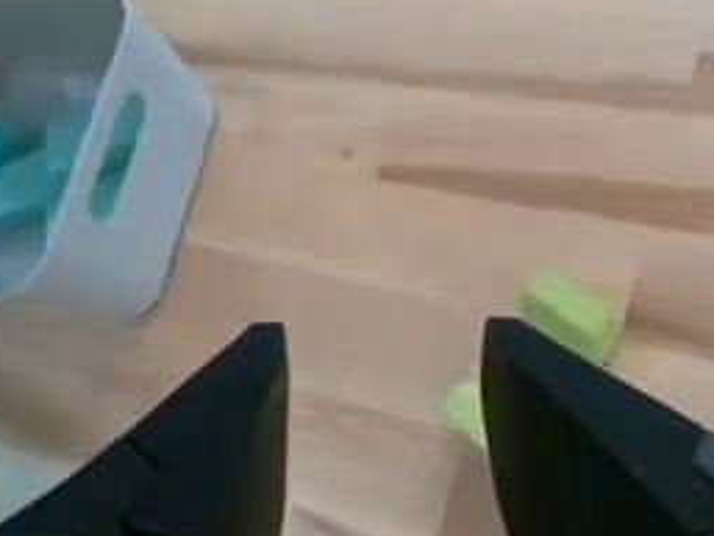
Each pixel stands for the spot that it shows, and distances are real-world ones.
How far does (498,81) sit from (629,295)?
10.4cm

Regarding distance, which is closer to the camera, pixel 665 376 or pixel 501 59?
pixel 665 376

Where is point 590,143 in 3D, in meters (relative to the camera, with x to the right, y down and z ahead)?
(0.089, -0.048, 0.349)

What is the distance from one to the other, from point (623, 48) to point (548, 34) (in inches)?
1.23

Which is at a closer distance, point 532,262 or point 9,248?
point 532,262

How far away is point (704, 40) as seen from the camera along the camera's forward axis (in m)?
0.341

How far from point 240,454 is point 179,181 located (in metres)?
0.345

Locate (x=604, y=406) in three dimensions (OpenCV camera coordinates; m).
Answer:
(0.022, 0.012, 0.084)

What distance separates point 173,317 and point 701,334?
0.716 ft

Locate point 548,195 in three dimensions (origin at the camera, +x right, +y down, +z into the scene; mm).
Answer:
(73, -28, 349)

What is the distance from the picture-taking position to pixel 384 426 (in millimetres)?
351

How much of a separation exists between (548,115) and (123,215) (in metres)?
0.177

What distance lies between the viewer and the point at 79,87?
0.463 meters

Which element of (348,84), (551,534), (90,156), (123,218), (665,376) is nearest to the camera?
(551,534)

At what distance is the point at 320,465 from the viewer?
35.7cm

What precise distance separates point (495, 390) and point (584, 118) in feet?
0.892

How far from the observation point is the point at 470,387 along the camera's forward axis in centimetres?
31.9

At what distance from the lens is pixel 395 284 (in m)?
0.366

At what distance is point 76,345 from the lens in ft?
1.385

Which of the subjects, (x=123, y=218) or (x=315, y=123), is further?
(x=315, y=123)

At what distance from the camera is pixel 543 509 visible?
0.292 ft

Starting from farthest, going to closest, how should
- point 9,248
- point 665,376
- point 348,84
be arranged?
point 9,248, point 348,84, point 665,376

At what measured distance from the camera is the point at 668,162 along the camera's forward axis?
0.335 metres
